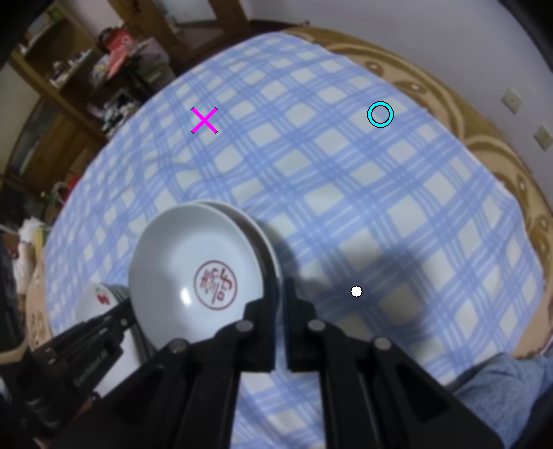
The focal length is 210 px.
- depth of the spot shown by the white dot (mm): 155
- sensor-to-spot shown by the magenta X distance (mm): 262
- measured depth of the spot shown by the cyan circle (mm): 194
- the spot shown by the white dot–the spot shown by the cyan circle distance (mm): 190
